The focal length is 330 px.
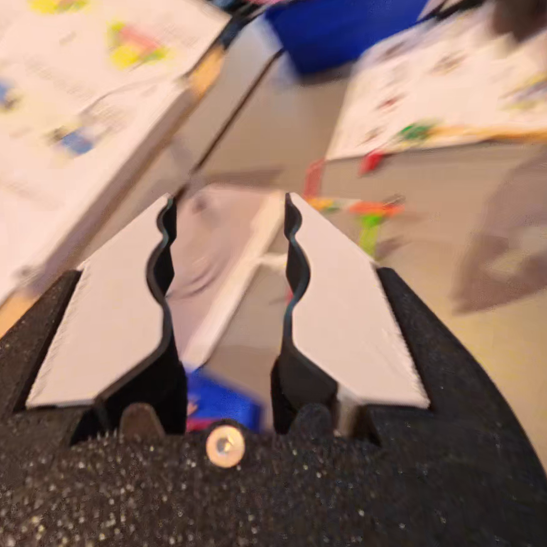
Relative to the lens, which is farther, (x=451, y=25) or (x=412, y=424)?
(x=451, y=25)

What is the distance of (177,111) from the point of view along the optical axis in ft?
0.860

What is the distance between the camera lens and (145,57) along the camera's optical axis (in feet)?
0.871

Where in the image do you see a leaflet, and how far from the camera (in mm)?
(439,100), 348 mm

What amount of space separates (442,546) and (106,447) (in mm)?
47

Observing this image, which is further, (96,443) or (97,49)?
(97,49)

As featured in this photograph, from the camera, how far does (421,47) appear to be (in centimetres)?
38.7

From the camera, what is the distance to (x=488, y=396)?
0.232 ft

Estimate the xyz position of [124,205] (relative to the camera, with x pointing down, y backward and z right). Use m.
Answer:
(-0.124, -0.546, -0.264)

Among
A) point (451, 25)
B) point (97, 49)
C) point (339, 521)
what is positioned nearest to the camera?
point (339, 521)

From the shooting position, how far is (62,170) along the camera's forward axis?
9.41 inches

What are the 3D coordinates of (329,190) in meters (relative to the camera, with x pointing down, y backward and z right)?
(-0.097, -0.370, 0.059)

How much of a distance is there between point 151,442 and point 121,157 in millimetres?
235

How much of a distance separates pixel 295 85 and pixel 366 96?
0.469ft

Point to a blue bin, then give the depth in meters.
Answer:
(217, 402), 0.258 meters

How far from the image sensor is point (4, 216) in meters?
0.224

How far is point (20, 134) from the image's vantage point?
9.15 inches

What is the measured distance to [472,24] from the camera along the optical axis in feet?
1.196

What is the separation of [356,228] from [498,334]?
0.137 meters
